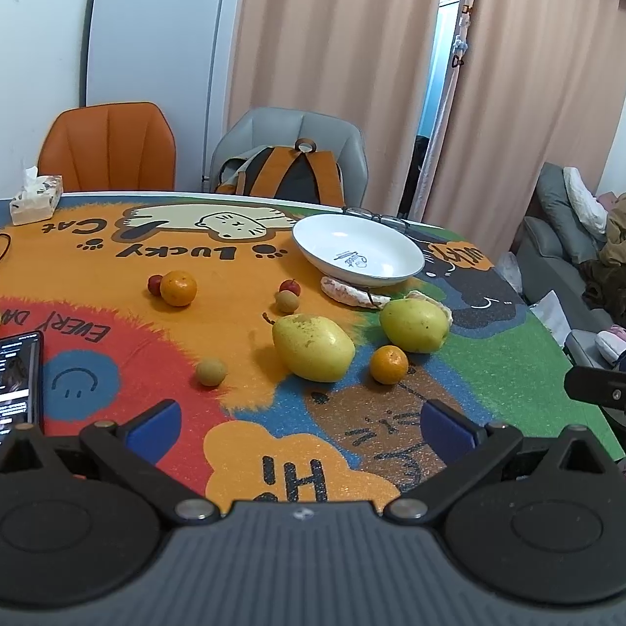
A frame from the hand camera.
camera-to-phone seen at <10, 385> distance: 26cm
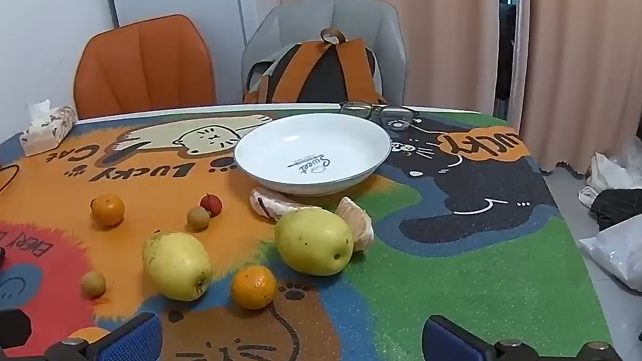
camera-to-white bowl distance: 57cm
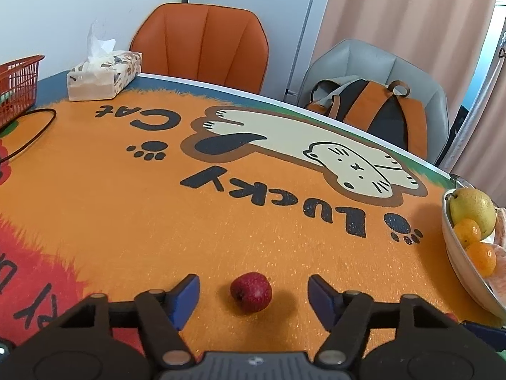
camera-to-backpack distance: 61cm
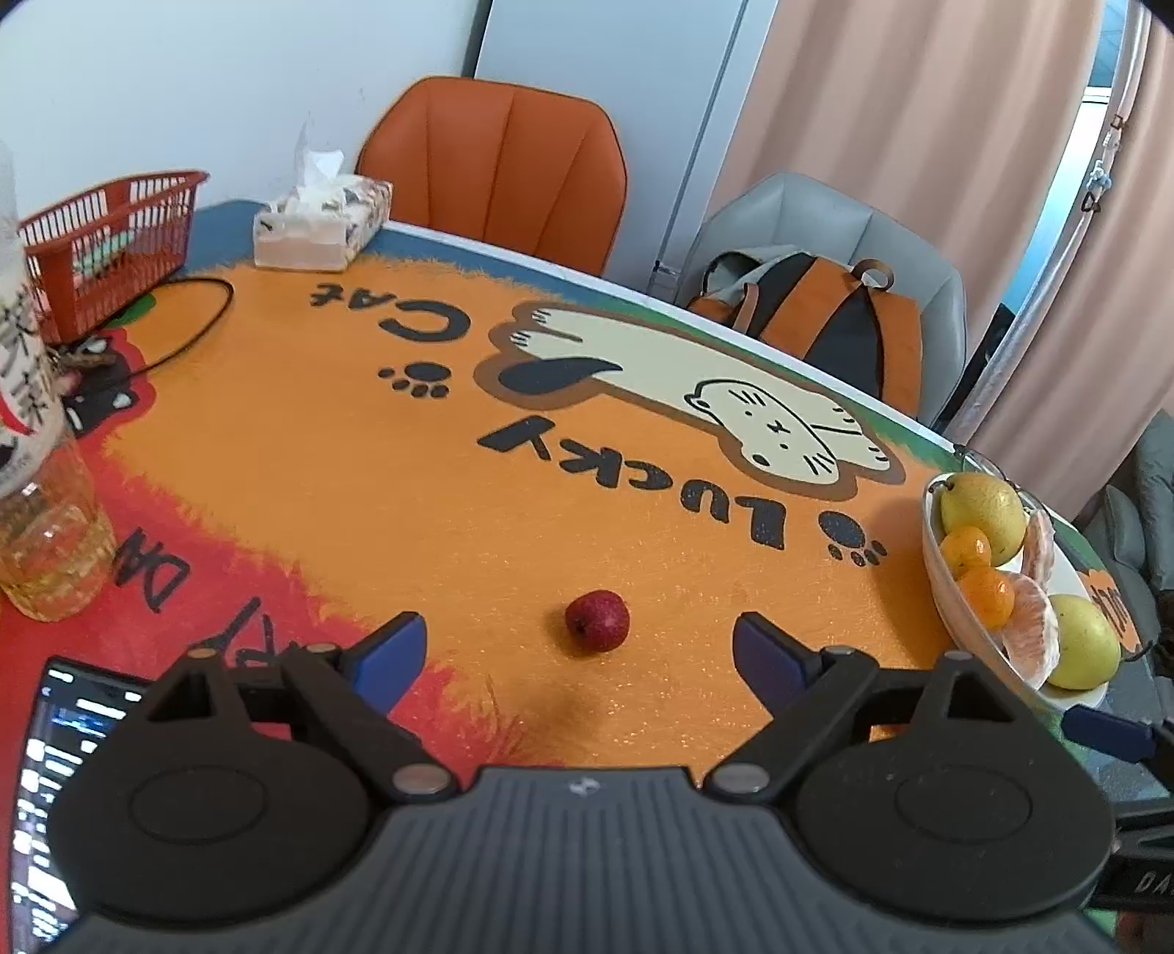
camera-to-yellow pear seen at <984, 501> distance: 29cm
